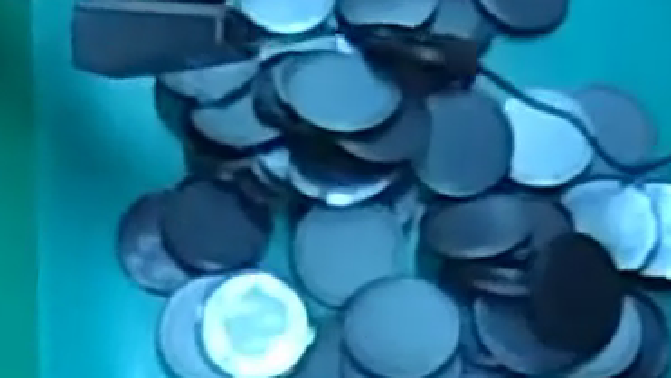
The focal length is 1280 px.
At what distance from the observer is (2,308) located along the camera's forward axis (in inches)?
25.72

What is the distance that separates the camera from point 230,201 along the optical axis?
23.40 inches

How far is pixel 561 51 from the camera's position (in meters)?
0.647

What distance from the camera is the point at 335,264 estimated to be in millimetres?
583

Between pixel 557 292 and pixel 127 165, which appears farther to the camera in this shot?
pixel 127 165

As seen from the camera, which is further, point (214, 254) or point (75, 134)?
point (75, 134)

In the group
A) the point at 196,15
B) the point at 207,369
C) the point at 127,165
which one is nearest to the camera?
the point at 196,15

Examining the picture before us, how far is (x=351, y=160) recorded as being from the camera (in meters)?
0.571

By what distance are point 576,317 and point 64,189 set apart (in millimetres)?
267

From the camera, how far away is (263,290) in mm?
573

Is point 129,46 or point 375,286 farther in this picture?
point 375,286

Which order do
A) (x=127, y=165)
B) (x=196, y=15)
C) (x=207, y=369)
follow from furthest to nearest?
1. (x=127, y=165)
2. (x=207, y=369)
3. (x=196, y=15)

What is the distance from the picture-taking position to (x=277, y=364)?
562mm

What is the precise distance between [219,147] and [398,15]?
0.372ft

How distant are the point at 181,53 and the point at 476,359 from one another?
0.193 metres

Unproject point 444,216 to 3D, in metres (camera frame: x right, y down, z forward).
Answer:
(0.051, 0.013, 0.603)

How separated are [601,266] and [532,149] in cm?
6.8

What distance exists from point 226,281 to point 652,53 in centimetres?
25.3

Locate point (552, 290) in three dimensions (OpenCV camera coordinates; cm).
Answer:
(9.7, 4.5, 56.8)

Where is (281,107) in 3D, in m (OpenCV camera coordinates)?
(-0.025, -0.037, 0.585)

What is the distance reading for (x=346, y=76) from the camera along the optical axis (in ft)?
1.947

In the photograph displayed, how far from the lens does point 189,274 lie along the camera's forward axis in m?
0.577

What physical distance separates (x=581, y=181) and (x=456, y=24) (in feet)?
0.323
